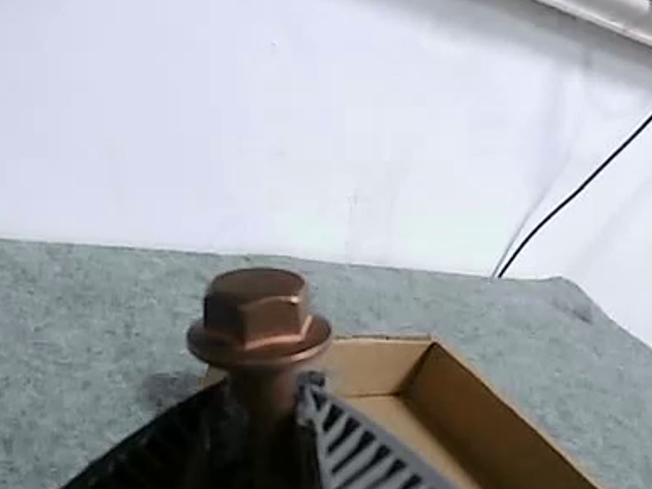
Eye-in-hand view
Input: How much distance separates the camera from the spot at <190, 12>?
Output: 0.478 m
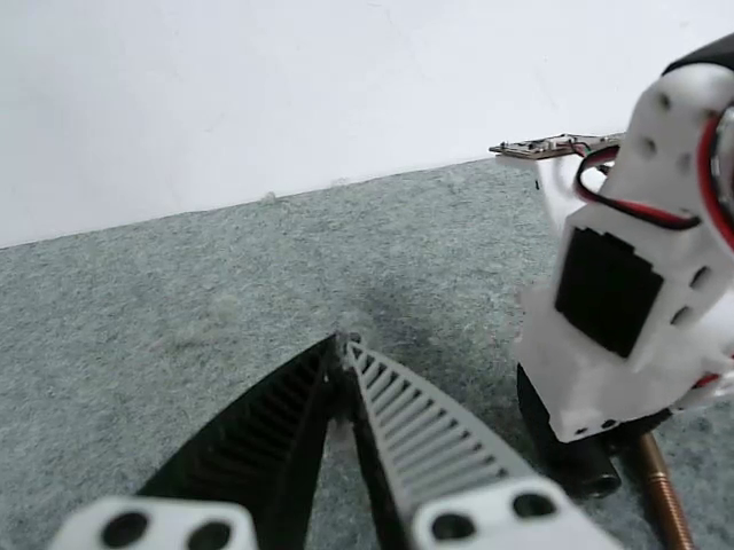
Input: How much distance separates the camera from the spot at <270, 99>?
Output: 0.425 m
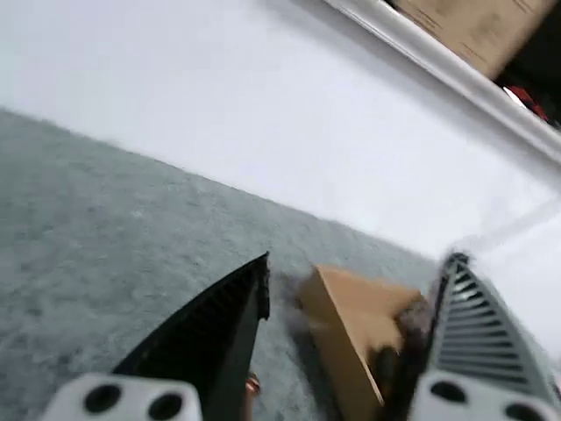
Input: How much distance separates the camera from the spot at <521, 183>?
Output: 0.666 m
